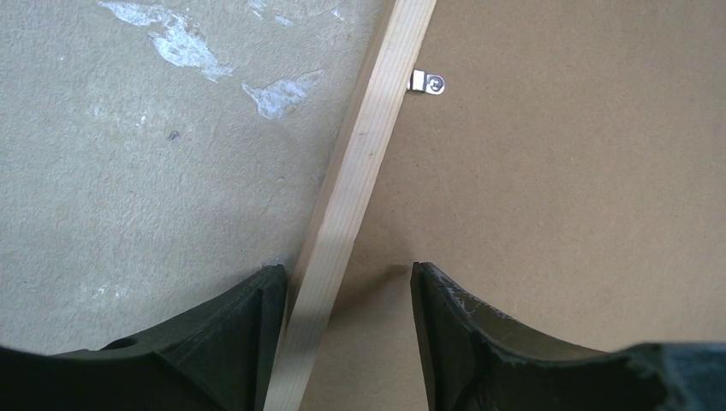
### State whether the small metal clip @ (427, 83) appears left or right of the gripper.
right

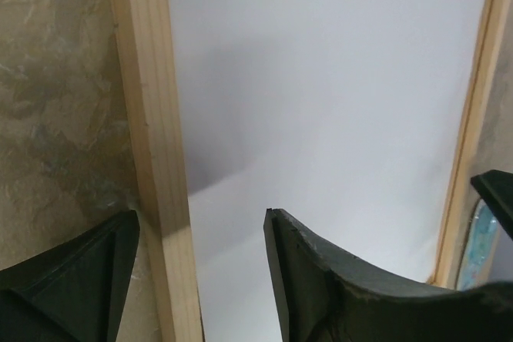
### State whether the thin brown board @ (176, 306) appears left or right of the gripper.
left

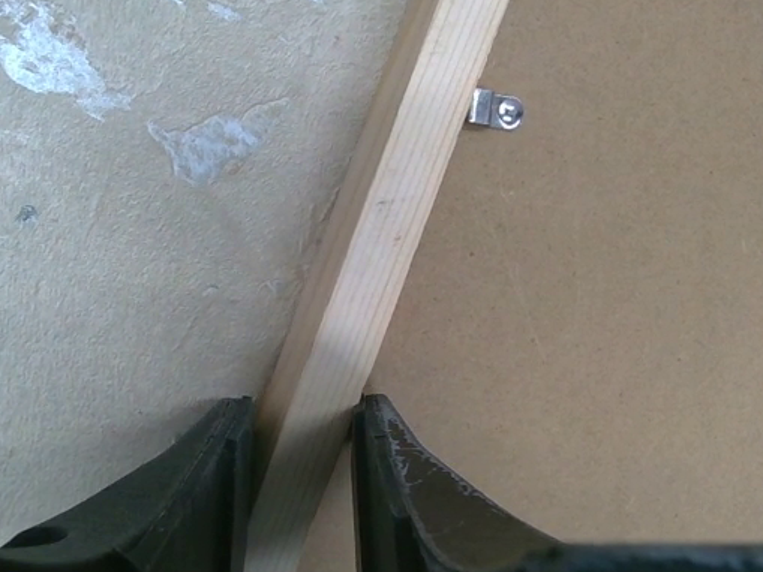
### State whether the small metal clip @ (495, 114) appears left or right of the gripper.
right

